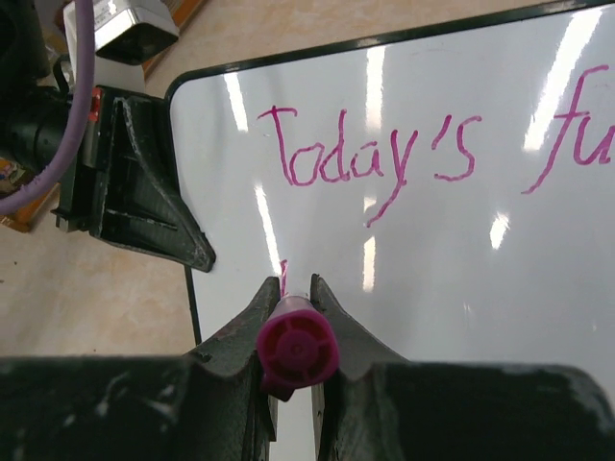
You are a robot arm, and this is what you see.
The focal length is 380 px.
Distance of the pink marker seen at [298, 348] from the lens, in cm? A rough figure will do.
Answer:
7 cm
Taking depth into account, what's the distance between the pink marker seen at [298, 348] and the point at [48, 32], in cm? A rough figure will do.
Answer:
67 cm
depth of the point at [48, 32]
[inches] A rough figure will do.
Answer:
21 in
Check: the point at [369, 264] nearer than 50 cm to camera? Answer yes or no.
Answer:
yes
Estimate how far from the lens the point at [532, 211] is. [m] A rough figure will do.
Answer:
0.18 m
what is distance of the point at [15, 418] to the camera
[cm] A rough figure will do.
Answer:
3 cm
